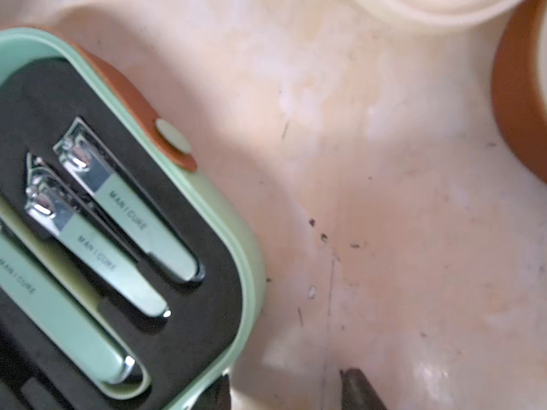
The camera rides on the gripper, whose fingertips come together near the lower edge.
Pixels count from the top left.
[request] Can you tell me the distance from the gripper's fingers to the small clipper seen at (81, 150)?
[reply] 0.091m
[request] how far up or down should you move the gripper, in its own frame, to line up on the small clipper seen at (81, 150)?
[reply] 0.066m up
